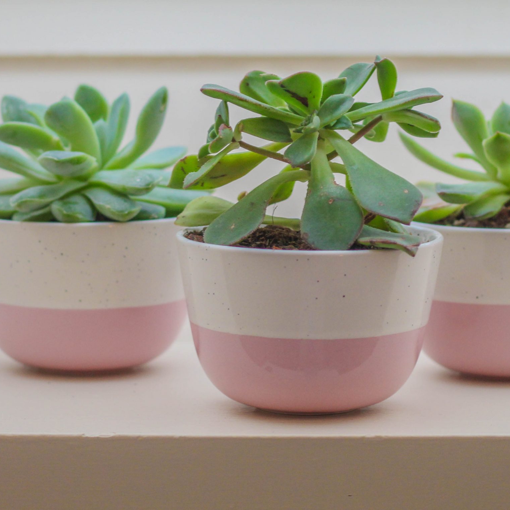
> What's the grasp width for the potted succulent plant at <313, 260> in m? No need to be exact.
roughly 0.11 m
> Please tell me how long the white and pink pot at <309, 322> is. Use m. No need to be exact.
roughly 0.10 m
> how long is the thing, the succulent plant at <310, 159>
Use m. No need to be exact.
roughly 0.11 m
